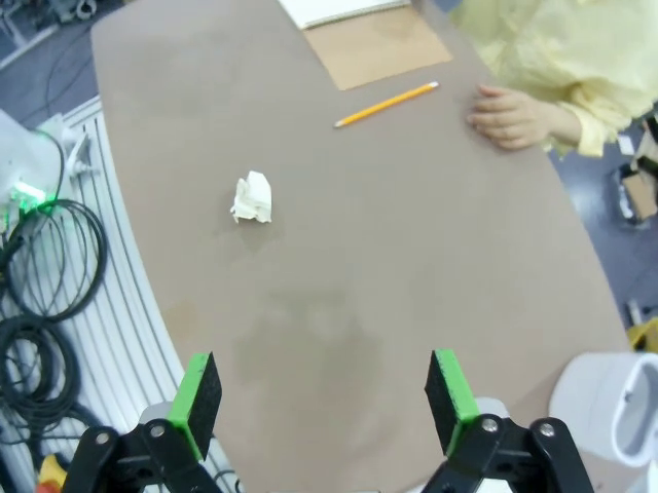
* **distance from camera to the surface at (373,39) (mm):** 518
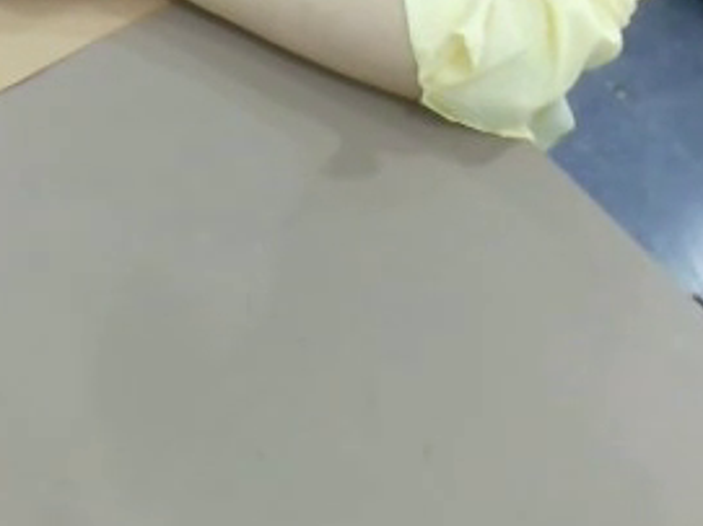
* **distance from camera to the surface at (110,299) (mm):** 498
